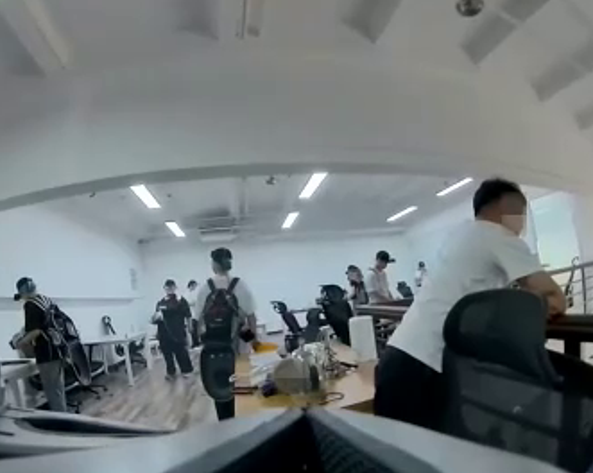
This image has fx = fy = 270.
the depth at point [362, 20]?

Approximately 2.23 meters.

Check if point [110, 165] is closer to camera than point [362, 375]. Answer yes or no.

no

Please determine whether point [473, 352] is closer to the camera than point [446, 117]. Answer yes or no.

yes

